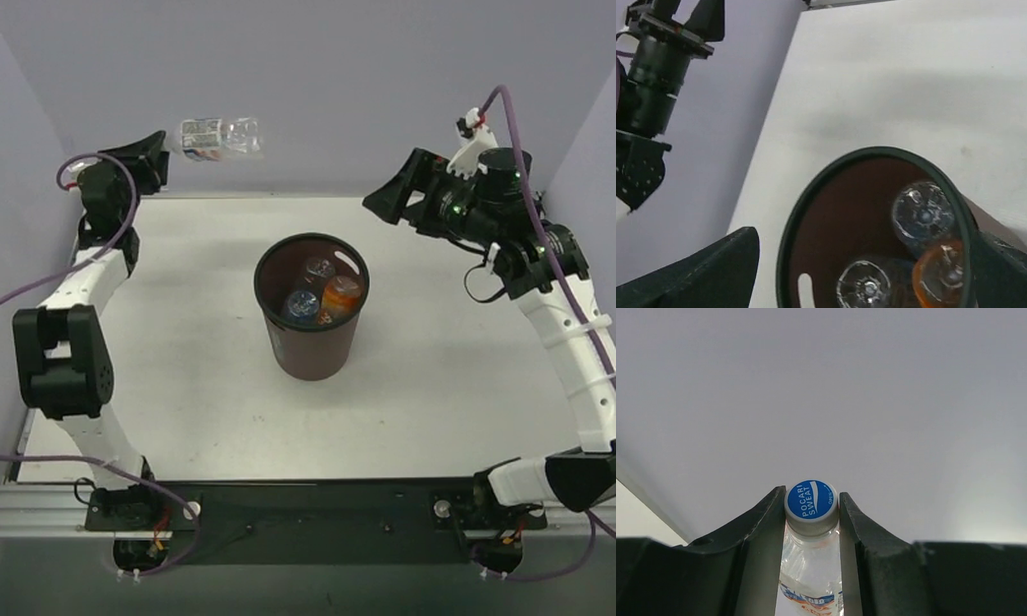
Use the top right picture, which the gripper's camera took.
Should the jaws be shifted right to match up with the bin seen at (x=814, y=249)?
No.
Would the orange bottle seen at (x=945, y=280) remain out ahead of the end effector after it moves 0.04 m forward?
Yes.
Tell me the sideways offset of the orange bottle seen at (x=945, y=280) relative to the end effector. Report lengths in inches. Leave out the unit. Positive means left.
-2.4
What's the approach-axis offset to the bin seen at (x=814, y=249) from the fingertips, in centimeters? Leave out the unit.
12.7
